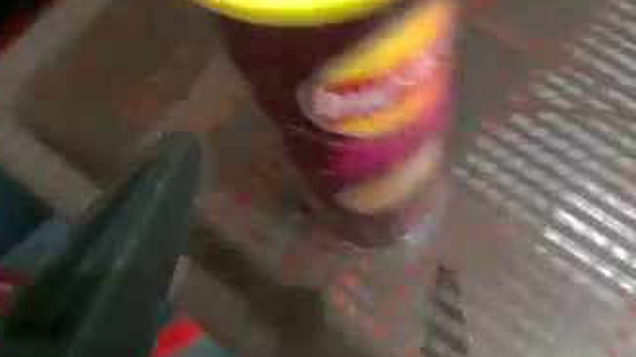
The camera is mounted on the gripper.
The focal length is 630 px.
Question: Relative to the camera, is the spot at (532, 18) farther off than the spot at (2, 209)?
Answer: nope

Question: The spot at (243, 43) is it farther from camera than the spot at (320, 163)?
Answer: nope

Question: Report the depth value at the spot at (182, 20). No need to be exact.
Answer: approximately 31 centimeters

